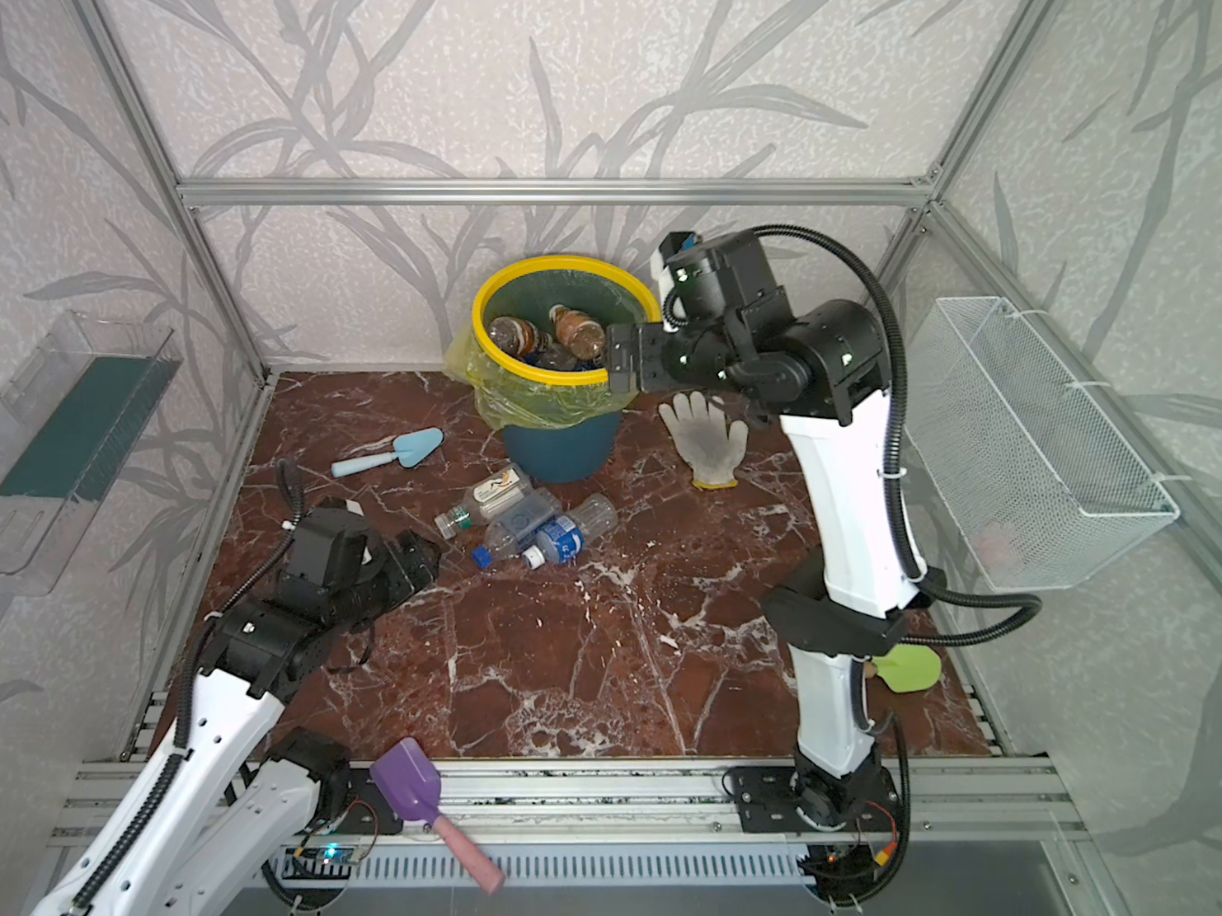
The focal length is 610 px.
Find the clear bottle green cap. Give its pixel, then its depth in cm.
(512, 481), 98.9 cm
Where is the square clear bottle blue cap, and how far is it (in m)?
(505, 535), 0.941 m
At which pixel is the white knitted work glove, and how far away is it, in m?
(712, 447), 1.105 m
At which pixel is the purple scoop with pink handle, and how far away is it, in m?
(403, 774), 0.761 m
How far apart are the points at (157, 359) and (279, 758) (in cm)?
48.8
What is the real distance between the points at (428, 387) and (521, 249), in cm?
33.1
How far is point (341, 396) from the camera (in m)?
1.21
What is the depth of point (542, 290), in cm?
99.6
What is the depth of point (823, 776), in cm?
65.1
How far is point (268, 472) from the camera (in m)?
1.09
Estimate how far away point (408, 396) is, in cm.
121.2
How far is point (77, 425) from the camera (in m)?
0.72
